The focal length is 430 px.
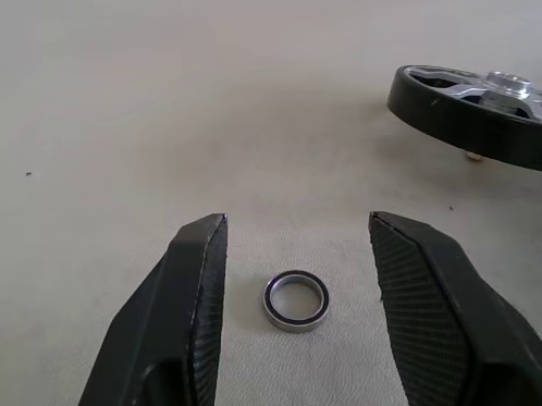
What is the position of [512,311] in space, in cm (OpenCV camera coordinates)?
(3.6, 1.6, 6.5)

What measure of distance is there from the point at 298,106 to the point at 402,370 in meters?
0.151

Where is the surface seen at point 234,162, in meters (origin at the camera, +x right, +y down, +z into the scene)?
(-0.016, -0.018, 0.185)

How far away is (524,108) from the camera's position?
0.501ft

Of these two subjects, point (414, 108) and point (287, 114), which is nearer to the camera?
point (414, 108)

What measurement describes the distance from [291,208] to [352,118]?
2.77 inches

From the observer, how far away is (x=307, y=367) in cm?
11.6

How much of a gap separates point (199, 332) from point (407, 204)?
11.7 centimetres

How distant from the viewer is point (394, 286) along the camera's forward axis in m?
0.094

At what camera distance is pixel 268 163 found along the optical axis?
0.602 ft

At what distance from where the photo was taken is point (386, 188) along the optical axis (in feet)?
0.555

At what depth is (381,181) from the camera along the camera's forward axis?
172mm

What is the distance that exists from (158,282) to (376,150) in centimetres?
13.8

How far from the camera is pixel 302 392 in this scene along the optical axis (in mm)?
111

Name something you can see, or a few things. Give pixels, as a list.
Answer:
- beige table (68, 89)
- small silvery metal ring (295, 299)

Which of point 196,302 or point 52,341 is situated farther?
point 52,341

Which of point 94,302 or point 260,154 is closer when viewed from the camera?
point 94,302

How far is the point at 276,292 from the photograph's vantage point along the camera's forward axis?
0.438 ft
